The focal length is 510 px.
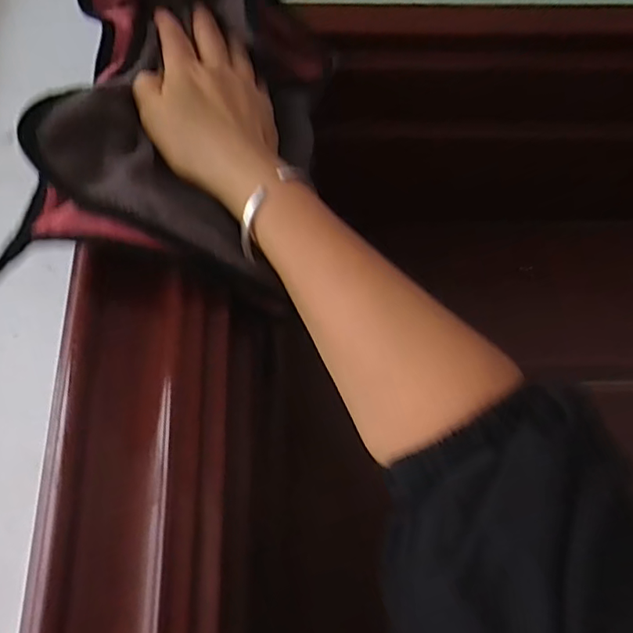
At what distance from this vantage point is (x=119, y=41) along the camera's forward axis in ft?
1.162

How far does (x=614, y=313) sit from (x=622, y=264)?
0.200ft

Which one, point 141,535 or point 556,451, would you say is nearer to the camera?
point 556,451

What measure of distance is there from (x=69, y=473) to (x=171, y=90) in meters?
0.225

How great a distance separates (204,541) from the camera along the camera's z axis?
0.819 ft

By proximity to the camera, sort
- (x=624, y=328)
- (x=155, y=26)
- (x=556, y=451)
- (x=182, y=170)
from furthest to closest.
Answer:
(x=624, y=328) → (x=155, y=26) → (x=182, y=170) → (x=556, y=451)

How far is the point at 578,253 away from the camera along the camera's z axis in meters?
0.616

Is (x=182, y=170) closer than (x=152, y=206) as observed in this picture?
No

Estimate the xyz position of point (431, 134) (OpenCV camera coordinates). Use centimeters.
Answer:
(16.0, -24.5, 74.3)

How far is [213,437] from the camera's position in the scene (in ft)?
0.904

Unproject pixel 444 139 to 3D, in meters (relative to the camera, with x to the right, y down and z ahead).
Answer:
(0.177, -0.236, 0.736)

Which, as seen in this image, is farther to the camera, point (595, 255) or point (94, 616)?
point (595, 255)

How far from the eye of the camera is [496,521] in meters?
0.161

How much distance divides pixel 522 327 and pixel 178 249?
564 mm

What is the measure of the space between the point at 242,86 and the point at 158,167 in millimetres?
85

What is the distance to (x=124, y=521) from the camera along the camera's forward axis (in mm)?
241

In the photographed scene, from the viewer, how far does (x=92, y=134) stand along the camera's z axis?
0.298 metres

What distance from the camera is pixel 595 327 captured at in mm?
617

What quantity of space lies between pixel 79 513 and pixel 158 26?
31.6 centimetres

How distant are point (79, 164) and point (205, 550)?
214mm

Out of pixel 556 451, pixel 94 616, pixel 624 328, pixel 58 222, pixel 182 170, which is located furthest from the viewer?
pixel 624 328

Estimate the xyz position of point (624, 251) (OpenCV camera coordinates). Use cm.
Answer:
(32.6, -6.4, 55.0)

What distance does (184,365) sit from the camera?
286mm
